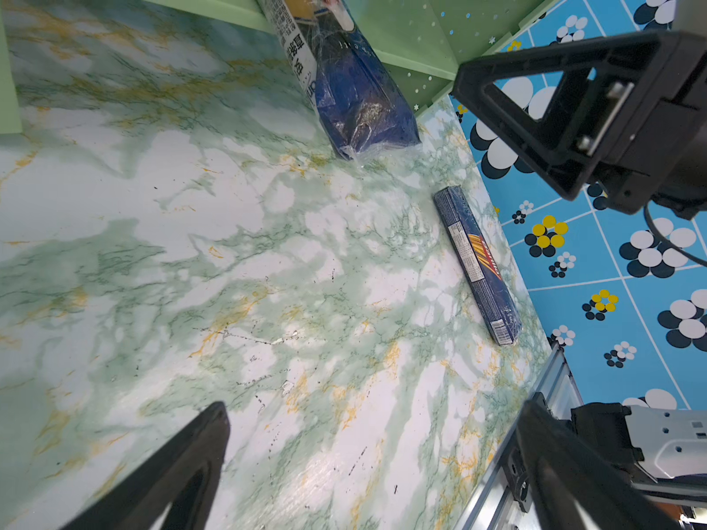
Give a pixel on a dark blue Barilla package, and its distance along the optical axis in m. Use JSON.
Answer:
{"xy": [477, 266], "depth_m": 0.489}

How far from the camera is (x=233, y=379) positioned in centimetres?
23.1

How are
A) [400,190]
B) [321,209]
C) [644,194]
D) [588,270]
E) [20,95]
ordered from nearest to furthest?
[644,194], [20,95], [321,209], [400,190], [588,270]

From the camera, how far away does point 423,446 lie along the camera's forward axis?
1.099 ft

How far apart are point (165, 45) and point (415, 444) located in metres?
0.447

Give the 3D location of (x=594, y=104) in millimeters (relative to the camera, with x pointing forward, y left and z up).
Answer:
(123, -107, 67)

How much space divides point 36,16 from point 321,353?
322 mm

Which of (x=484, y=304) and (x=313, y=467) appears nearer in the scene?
(x=313, y=467)

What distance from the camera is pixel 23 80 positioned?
0.201 meters

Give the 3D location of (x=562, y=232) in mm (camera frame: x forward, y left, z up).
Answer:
(671, -490, 72)

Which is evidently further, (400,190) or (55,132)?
(400,190)

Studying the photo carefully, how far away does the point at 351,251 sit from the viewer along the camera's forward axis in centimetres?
35.3

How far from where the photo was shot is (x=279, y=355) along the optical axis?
0.259 metres

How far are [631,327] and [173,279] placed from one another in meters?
0.827

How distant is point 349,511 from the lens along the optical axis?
260mm

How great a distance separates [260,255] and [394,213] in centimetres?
22.7

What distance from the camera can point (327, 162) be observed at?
371 millimetres

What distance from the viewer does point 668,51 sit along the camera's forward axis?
104 mm
